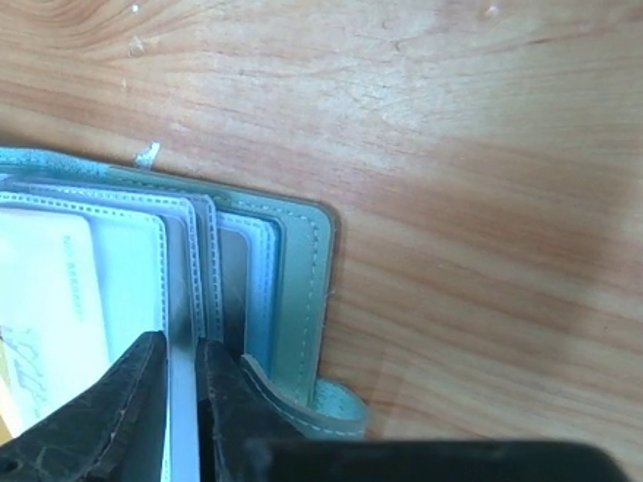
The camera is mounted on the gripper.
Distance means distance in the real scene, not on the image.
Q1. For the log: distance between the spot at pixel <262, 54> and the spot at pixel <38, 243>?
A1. 6.9 cm

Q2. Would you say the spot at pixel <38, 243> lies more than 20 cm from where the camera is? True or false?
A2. false

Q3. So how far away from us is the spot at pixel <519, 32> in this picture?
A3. 11.0 cm

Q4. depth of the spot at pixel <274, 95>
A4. 13.0 cm

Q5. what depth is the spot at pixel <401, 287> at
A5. 13.2 cm

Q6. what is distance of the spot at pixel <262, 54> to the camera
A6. 12.8 cm

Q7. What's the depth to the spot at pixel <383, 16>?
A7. 11.8 cm

